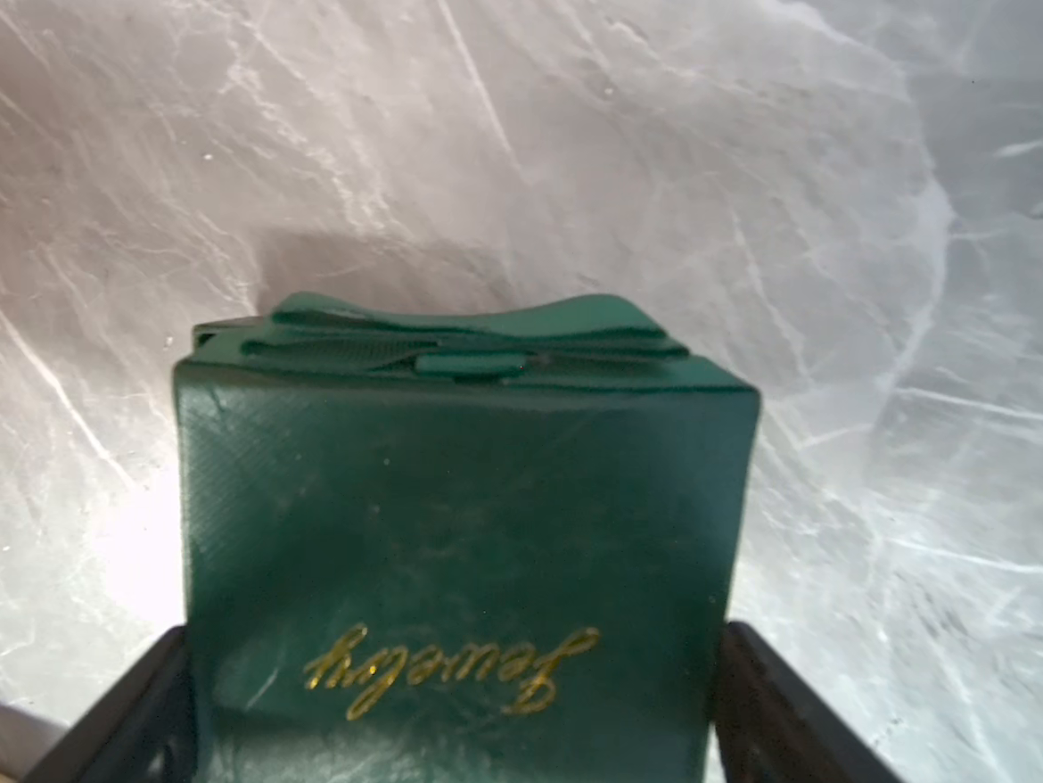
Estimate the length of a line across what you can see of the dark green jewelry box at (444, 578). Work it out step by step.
Physical size ≈ 8.0 cm
Edge pixels: (189, 578), (729, 578)
Size in the image = 729 - 189 = 540 px
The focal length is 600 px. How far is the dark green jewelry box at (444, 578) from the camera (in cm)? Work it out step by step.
Distance from the camera = focal length · physical size / size in the image = 600 · 8.0 / 540 = 8.9 cm
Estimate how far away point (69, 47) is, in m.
0.177
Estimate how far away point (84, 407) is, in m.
0.184
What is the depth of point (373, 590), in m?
0.089
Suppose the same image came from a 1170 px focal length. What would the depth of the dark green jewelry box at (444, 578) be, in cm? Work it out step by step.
Distance from the camera = focal length · physical size / size in the image = 1170 · 8.0 / 540 = 17.3 cm
